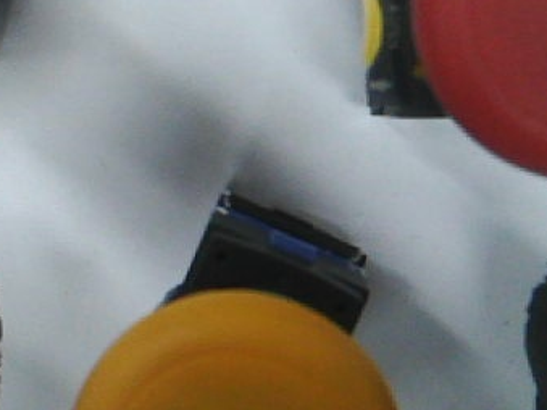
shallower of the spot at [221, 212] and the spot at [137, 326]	The spot at [137, 326].
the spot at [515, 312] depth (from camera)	0.164 m.
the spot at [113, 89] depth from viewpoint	0.159 m.
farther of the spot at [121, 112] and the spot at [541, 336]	The spot at [121, 112].
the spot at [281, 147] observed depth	0.160 m.
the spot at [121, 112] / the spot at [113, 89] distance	0.005 m.
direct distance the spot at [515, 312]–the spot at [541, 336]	0.052 m.
